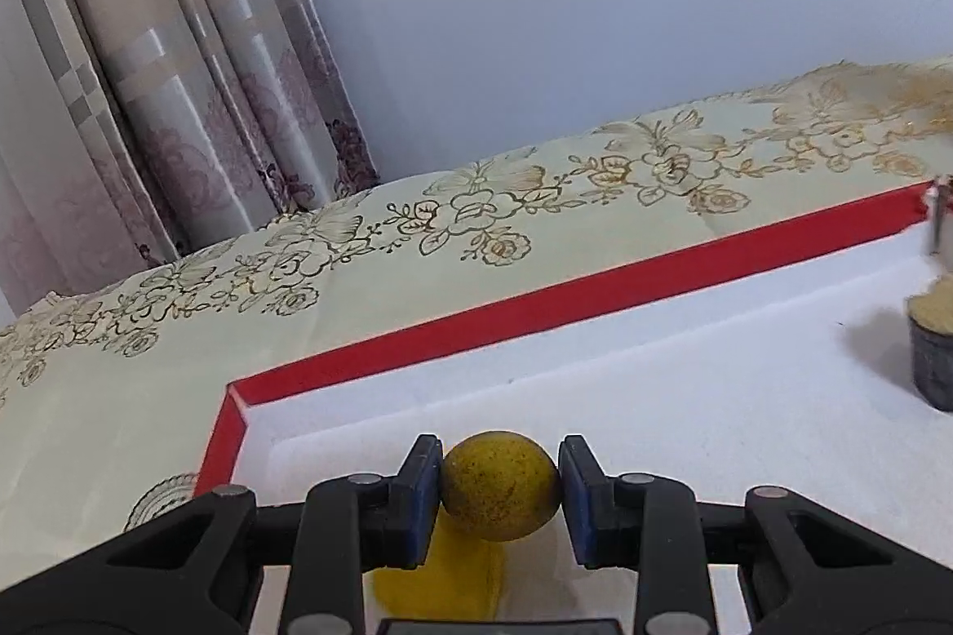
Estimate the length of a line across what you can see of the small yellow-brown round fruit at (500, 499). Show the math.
Actual span ≈ 2.6 cm
Edge pixels: (500, 431), (500, 541)
Apparent span = 541 - 431 = 110 px
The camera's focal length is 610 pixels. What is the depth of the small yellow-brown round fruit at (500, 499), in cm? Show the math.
Distance from the camera = focal length * actual span / apparent span = 610 * 2.6 / 110 = 14.4 cm
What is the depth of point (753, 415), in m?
0.192
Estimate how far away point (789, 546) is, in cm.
7.2
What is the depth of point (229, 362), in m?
0.303
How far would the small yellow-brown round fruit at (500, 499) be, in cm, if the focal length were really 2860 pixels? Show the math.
Distance from the camera = focal length * actual span / apparent span = 2860 * 2.6 / 110 = 67.6 cm
